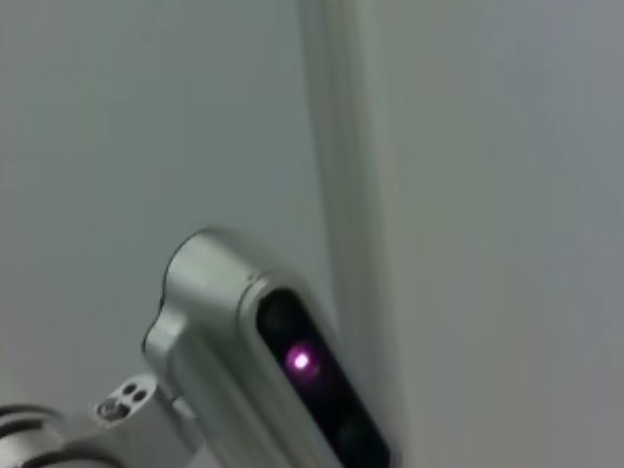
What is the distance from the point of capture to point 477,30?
811 millimetres

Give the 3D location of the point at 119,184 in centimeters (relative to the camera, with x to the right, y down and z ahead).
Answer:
(-19.6, -5.0, 129.0)

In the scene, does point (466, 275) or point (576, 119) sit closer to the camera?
point (576, 119)

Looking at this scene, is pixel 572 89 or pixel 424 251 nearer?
pixel 572 89

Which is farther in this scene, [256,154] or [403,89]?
[256,154]

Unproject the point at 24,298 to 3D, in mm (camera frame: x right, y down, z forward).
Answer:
(-292, 65, 1291)

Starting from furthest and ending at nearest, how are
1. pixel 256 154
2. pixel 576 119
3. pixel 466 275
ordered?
pixel 256 154, pixel 466 275, pixel 576 119

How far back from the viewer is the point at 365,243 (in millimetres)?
1140

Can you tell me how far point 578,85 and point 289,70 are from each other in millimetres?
623

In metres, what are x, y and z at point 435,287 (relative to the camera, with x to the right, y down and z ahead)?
(0.092, 0.040, 0.956)

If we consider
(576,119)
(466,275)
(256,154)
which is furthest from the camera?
(256,154)

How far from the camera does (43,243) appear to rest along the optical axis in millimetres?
1292

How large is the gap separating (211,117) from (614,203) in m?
0.674

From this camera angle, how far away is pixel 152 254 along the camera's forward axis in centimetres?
128.8

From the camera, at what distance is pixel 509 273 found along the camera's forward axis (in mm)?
817

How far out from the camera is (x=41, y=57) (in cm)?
129.4

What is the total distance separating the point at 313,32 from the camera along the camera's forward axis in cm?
125.9

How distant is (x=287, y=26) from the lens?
128.4cm

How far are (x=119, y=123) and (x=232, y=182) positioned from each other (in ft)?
0.431

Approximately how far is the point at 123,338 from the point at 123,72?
27.0 cm

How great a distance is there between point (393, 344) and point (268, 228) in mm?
252

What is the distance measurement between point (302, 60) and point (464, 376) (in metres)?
0.477

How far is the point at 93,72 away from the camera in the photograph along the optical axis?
4.240ft
